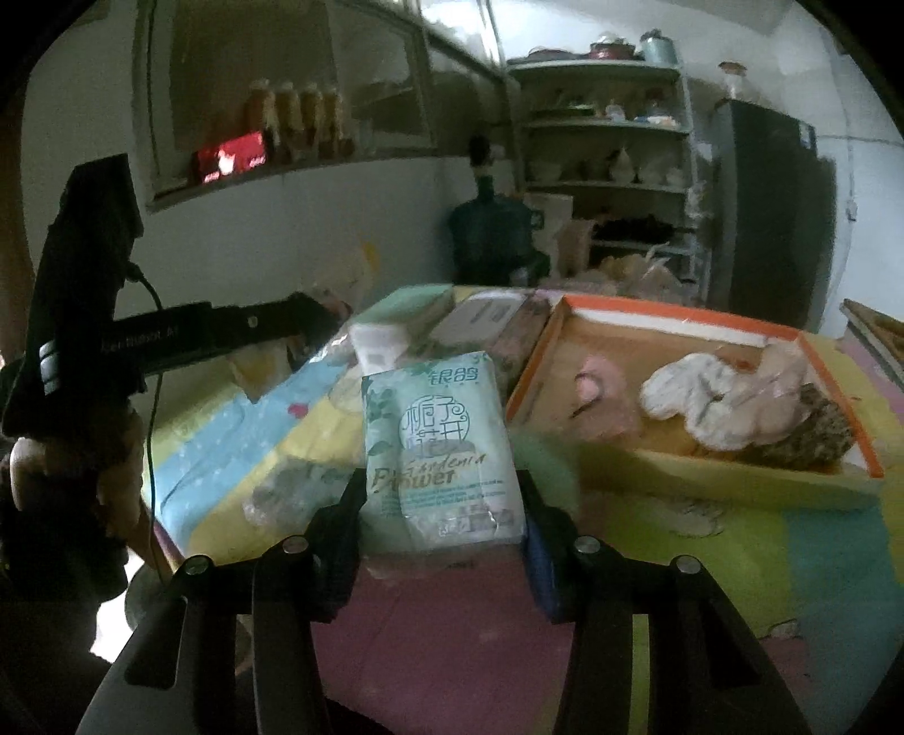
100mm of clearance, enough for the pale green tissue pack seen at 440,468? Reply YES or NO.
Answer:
YES
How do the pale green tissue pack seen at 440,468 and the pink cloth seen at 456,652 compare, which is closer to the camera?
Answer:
the pale green tissue pack
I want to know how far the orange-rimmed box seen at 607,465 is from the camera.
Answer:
17.3cm
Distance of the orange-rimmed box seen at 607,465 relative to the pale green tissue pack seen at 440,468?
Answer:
11.8cm
